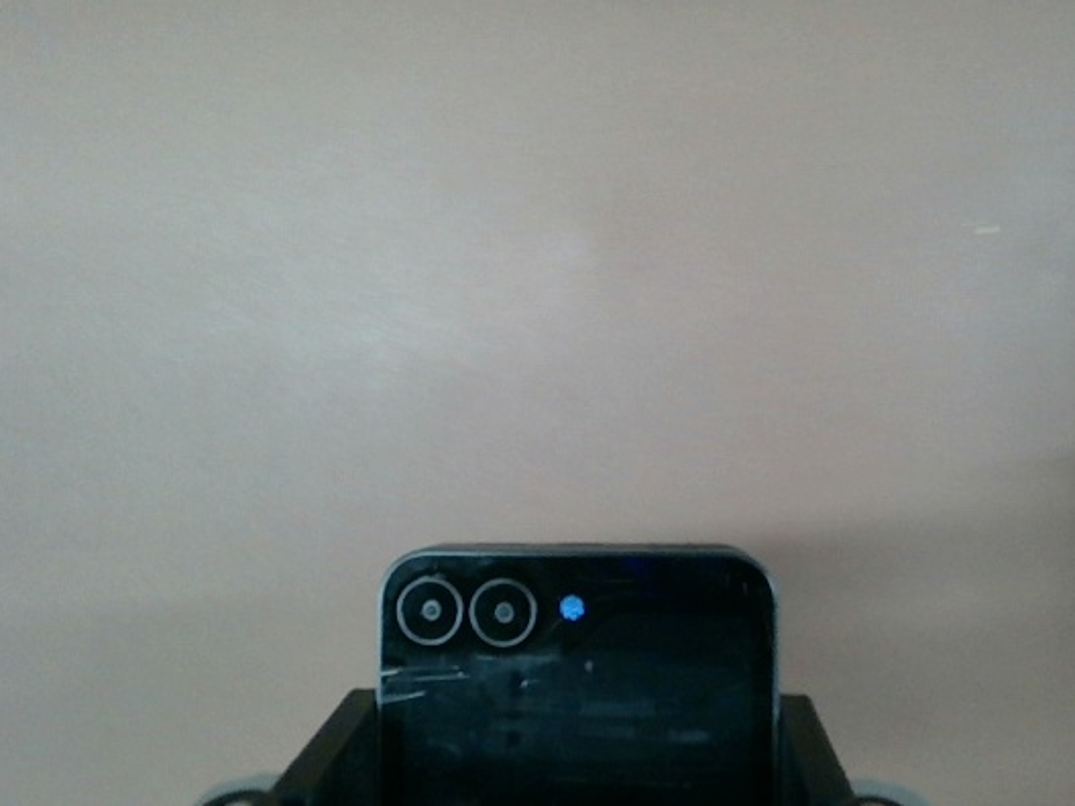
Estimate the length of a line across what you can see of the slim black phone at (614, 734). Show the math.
True size ≈ 7.0 cm
Edge pixels: (381, 734), (774, 734)
Size in the image = 774 − 381 = 393 px
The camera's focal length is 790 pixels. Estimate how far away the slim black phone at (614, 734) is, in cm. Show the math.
Depth = focal length × true size / size in the image = 790 × 7.0 / 393 = 14.1 cm
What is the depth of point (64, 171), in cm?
34.3
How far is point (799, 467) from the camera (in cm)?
37.0
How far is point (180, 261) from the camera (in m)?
0.348
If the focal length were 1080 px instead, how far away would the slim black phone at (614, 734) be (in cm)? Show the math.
Depth = focal length × true size / size in the image = 1080 × 7.0 / 393 = 19.2 cm
